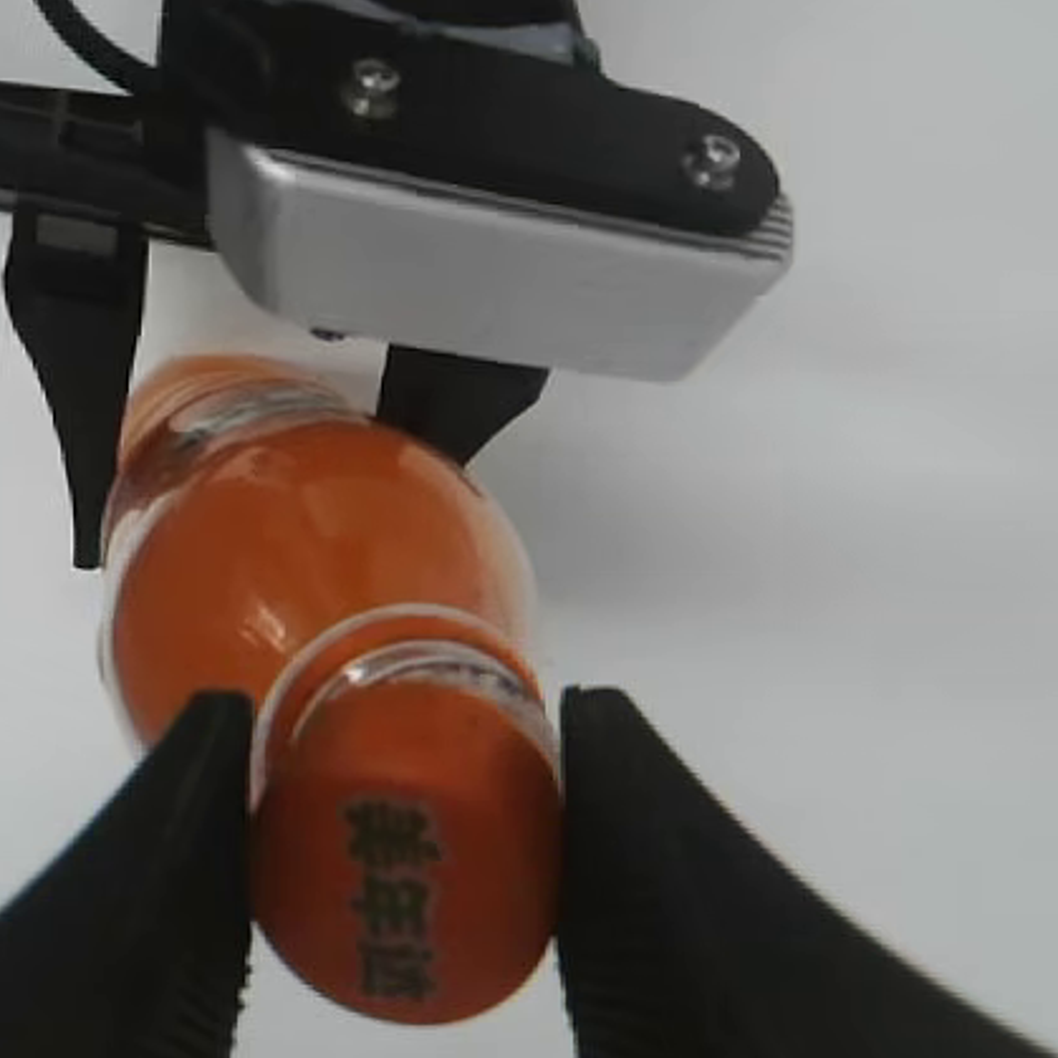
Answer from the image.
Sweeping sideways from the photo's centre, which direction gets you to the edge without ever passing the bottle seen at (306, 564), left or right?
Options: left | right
right

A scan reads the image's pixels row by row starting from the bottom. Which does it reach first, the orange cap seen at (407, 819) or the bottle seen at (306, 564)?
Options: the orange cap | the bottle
the orange cap

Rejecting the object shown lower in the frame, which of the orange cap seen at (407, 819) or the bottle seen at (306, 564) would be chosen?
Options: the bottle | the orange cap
the bottle

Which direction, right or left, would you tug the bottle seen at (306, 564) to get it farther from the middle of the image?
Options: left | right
left

